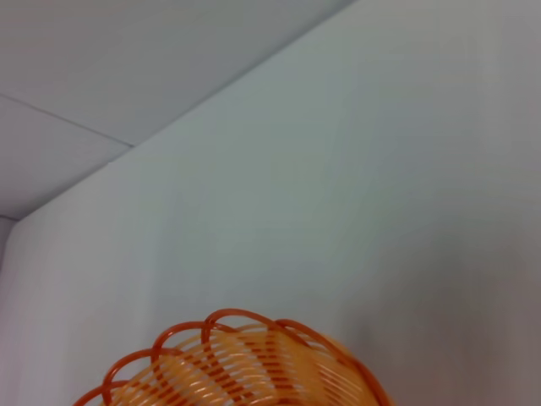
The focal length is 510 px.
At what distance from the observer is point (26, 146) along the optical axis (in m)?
0.57

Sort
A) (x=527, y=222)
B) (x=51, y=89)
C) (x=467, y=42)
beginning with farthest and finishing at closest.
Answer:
(x=51, y=89), (x=467, y=42), (x=527, y=222)

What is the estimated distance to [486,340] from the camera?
23.7cm

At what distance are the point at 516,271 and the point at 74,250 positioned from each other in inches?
20.53

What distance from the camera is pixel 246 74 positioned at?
1.488 feet

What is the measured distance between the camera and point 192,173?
1.551 feet

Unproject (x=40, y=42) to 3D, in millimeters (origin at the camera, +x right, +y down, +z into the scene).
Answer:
(-185, -127, 406)

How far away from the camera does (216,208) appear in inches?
16.83

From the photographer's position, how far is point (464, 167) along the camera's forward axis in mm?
272

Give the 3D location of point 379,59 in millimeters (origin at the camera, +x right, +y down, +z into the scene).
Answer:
(68, -96, 342)

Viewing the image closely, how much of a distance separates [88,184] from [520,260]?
0.54 meters

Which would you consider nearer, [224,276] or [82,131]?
[224,276]

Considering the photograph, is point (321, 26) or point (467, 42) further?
point (321, 26)

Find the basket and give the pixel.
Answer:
(237,364)

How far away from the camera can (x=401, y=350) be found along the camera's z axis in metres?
0.27

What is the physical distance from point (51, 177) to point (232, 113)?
12.64 inches

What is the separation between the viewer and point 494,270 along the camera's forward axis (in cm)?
24.4

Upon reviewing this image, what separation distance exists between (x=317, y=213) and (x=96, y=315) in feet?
0.99
